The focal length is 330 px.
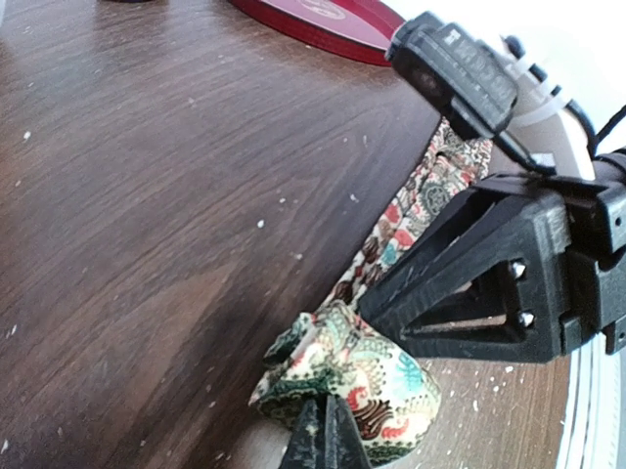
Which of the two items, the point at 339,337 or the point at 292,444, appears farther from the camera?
the point at 339,337

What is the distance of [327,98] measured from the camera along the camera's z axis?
25.4 centimetres

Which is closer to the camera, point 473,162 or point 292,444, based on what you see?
point 292,444

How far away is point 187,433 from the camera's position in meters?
0.105

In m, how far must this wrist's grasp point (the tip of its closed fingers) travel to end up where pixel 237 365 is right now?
0.050

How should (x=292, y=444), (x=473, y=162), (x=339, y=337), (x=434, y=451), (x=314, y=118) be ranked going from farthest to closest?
(x=473, y=162) > (x=314, y=118) > (x=434, y=451) > (x=339, y=337) > (x=292, y=444)

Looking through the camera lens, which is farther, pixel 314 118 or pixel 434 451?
pixel 314 118

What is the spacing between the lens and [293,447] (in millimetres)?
66

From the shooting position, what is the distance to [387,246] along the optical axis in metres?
0.195

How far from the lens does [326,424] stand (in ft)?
0.249

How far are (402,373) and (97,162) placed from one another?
17.2 cm

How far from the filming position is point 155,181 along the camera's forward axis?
0.153m

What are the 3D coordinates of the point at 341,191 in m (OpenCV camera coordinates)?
(0.012, -0.033, 0.204)

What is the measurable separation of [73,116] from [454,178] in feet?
0.940

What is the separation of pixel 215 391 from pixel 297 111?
0.632 feet

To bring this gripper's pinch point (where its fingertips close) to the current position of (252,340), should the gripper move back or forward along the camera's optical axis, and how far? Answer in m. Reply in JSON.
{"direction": "forward", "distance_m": 0.043}

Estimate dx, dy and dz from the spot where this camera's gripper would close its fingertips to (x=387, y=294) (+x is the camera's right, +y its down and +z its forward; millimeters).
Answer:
(26, -31, 40)

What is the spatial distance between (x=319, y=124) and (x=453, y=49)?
0.146 m

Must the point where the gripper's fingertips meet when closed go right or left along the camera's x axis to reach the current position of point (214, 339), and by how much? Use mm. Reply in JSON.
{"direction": "left", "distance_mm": 46}

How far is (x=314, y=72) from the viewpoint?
269mm

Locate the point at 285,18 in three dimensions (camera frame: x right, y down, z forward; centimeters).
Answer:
(-3.7, -22.4, 27.2)

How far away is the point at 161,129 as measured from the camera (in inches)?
6.71

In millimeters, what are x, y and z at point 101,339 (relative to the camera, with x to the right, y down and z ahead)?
(-89, 38, 108)

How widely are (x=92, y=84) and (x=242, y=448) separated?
0.752ft

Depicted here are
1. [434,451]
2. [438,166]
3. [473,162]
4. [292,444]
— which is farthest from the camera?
[473,162]

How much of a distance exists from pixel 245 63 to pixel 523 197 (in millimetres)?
233

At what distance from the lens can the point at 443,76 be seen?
0.328 feet
